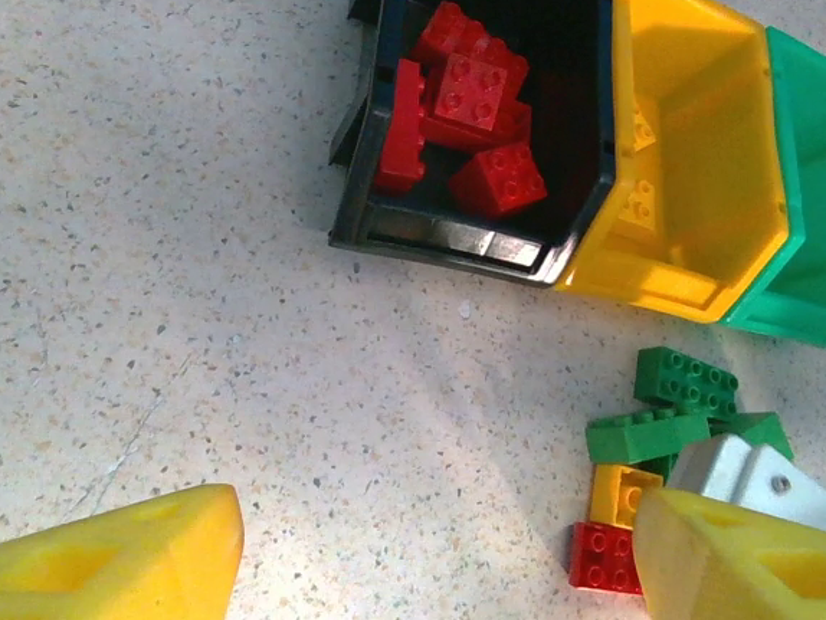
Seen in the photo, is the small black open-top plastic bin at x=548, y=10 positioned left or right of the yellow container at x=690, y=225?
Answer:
left
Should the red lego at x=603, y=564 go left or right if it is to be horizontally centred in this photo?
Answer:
left
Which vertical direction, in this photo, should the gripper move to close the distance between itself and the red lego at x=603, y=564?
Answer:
down
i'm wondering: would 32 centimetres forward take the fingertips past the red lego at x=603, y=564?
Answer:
yes
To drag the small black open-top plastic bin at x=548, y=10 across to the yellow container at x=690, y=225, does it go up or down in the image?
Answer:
down
